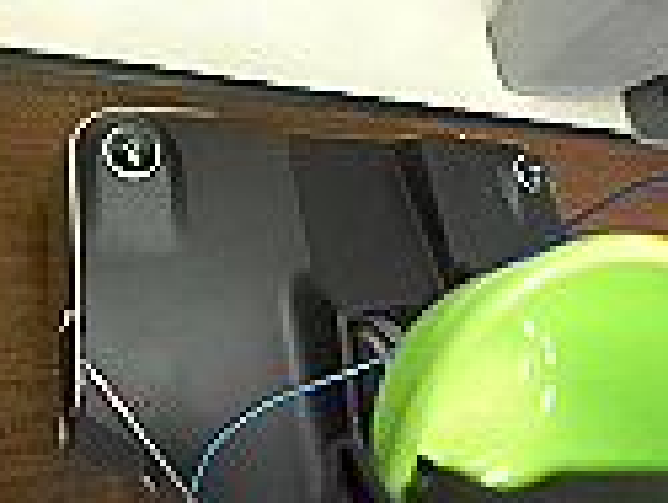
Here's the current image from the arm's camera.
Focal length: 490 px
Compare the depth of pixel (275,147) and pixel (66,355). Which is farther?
Pixel (275,147) lies farther out.
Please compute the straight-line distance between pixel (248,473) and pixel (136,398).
I get 11.5 cm.
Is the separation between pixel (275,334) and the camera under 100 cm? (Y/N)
Y
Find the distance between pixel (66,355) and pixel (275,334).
approx 18.8 cm
